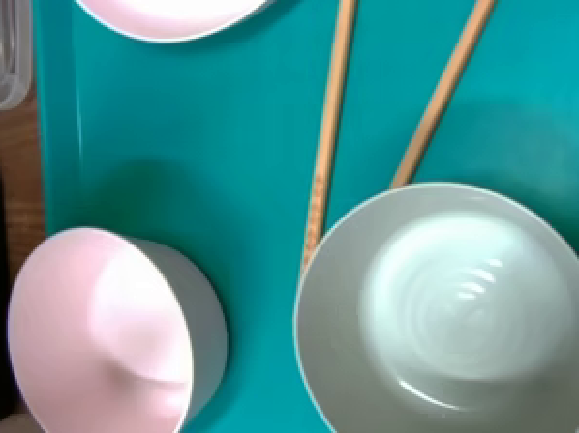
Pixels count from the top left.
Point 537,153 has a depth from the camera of 25.2 centimetres.
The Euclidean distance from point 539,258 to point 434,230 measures 4.5 centimetres.
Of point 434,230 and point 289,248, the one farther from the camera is point 289,248.
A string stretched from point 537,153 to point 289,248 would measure 12.5 centimetres.
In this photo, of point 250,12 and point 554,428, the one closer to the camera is point 554,428.
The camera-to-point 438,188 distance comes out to 22.7 centimetres.
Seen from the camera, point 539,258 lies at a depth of 24.6 centimetres.
